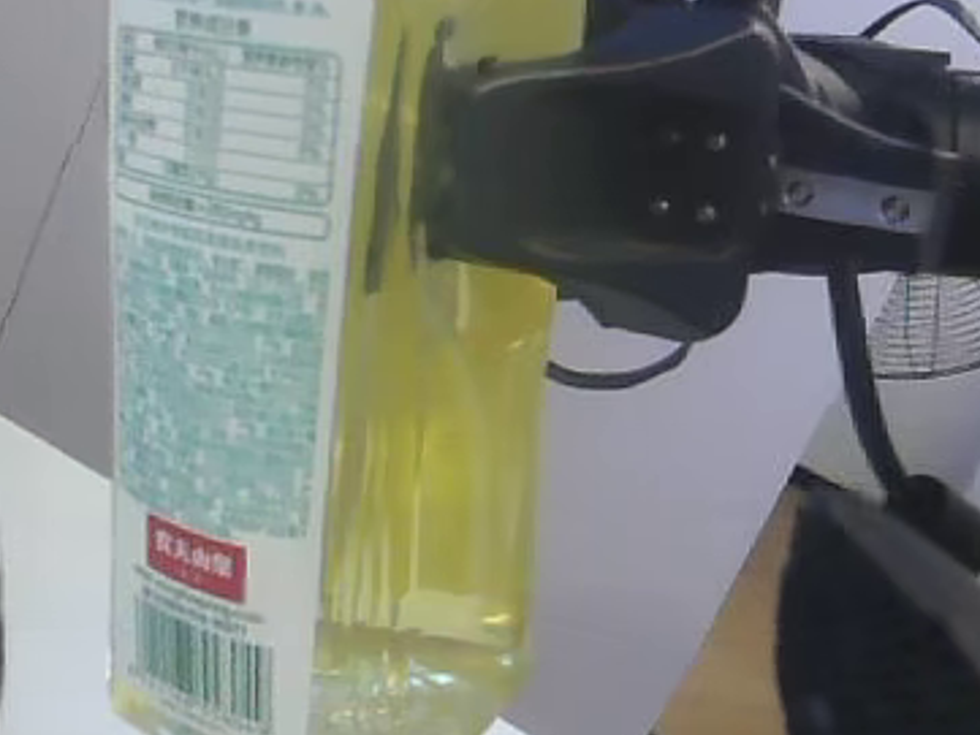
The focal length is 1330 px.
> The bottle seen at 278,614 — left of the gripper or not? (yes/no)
Yes.
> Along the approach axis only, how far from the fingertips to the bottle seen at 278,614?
The gripper's remaining advance to be level with the bottle seen at 278,614 is 13 mm.
